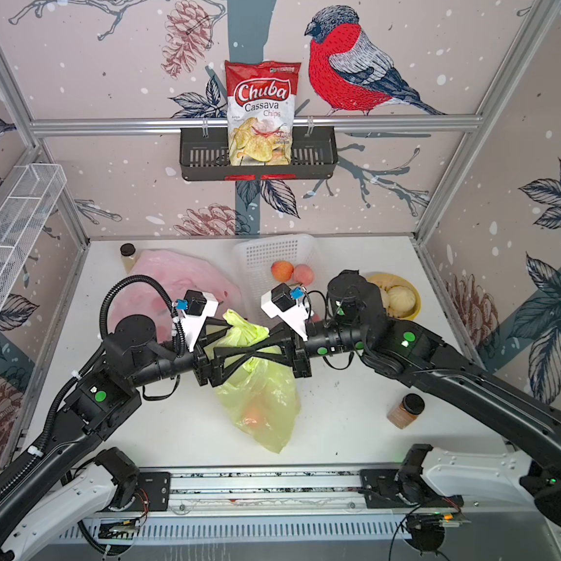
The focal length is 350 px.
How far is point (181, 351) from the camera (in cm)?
53.7
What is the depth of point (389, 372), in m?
0.493
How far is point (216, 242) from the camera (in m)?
1.274
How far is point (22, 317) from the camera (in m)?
0.945
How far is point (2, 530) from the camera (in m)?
0.416
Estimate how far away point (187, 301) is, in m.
0.545
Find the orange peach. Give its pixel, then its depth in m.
(282, 271), 1.064 m
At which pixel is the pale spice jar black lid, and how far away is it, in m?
(128, 250), 1.068 m
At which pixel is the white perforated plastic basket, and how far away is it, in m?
(254, 256), 1.104 m
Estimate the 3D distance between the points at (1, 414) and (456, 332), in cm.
121.7
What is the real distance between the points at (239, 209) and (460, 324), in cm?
77.2
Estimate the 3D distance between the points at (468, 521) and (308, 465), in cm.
31.4
